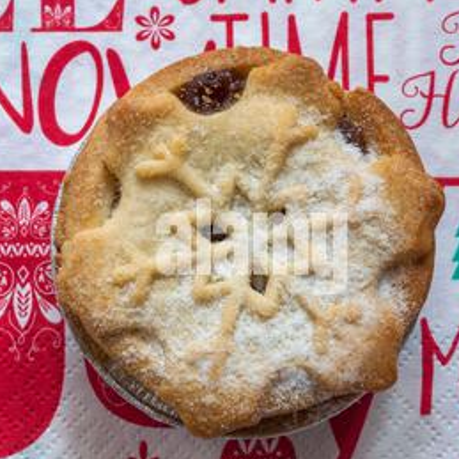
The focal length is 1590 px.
Prompt: How long is the pastry star decoration @ (220, 199) in actual size? Tell me briefly.
Response: Roughly 1.9 inches.

Prompt: Give me the width of the golden baked pastry crust, please. Tell me briefly.
Response: roughly 2.9 inches

Prompt: Give me the depth of the pastry star decoration @ (220, 199). Answer in a sentence.
Response: The camera is 11.7 inches from the pastry star decoration @ (220, 199).

